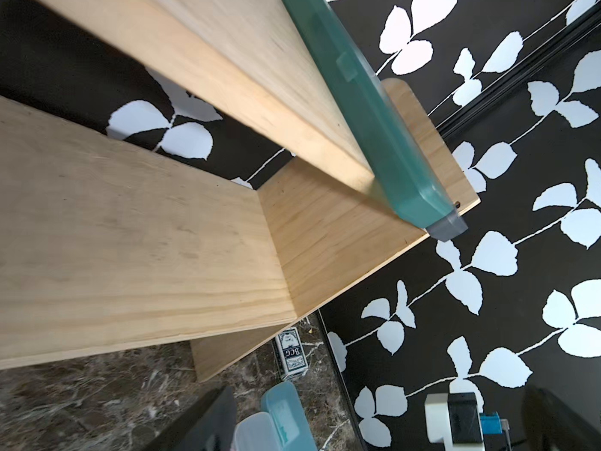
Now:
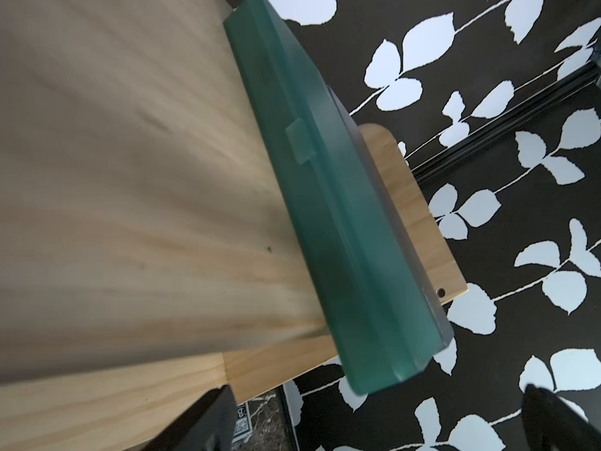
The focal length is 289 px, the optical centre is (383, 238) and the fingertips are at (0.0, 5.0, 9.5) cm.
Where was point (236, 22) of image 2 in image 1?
out of view
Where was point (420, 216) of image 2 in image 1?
[436, 147]
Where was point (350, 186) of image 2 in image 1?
[381, 97]
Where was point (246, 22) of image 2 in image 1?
out of view
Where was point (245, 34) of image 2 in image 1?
[299, 3]
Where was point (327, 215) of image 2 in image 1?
[369, 111]
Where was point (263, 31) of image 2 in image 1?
out of view
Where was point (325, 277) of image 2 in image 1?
[372, 149]
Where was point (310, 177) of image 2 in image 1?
[356, 89]
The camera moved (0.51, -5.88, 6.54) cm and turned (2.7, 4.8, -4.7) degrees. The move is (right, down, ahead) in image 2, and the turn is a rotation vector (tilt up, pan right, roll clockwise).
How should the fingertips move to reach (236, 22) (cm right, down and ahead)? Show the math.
Match in image 1: out of view, so can't triangulate
Depth by eye ≈ 15.5 cm
Right of the camera ≈ -7.9 cm
Down from the camera ≈ -10.8 cm
From the fingertips = (right, down, depth) − fingertips = (-7.9, -10.8, 15.5) − (0.0, 5.0, 9.5) = (-7.9, -15.8, 6.0) cm
Is that point where the fingertips would close? no
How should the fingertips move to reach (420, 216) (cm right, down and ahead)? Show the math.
Match in image 1: (436, 147)
Lens distortion: small, but non-square pixels can throw off triangulation
Depth by eye ≈ 27.7 cm
Right of the camera ≈ 3.5 cm
Down from the camera ≈ -1.9 cm
From the fingertips = (right, down, depth) − fingertips = (3.5, -1.9, 27.7) − (0.0, 5.0, 9.5) = (3.5, -6.9, 18.2) cm
Is that point where the fingertips would close? no
